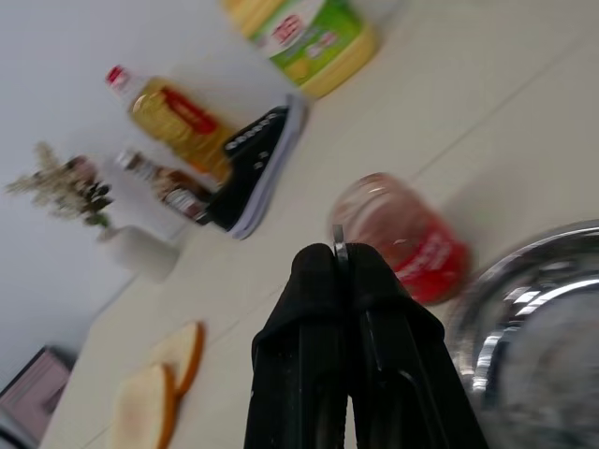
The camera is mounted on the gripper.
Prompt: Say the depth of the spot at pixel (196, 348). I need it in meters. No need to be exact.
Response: 0.43

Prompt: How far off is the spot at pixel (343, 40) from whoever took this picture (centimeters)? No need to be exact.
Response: 52

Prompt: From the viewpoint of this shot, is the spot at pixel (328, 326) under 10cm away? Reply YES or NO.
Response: YES.

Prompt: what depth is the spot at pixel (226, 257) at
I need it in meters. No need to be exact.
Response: 0.54

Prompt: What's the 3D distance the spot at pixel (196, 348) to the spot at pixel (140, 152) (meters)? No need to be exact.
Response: 0.41

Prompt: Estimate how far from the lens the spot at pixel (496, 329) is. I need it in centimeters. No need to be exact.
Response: 20

